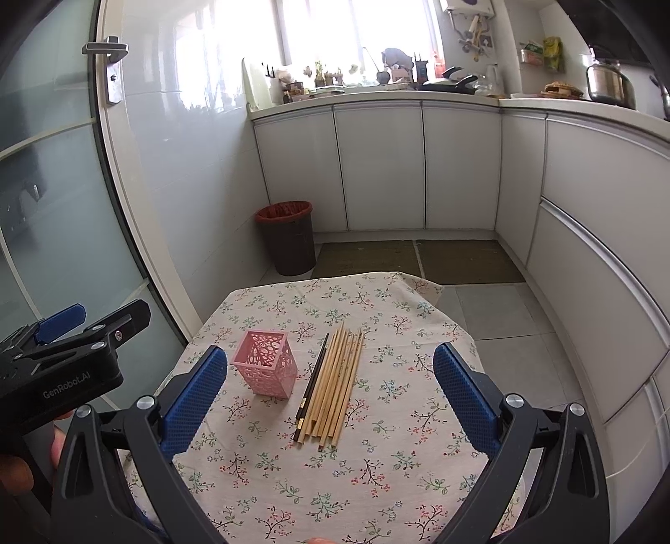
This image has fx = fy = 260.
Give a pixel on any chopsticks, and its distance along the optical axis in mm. (335, 385), 415 mm
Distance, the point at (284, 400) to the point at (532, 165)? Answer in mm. 1104 mm
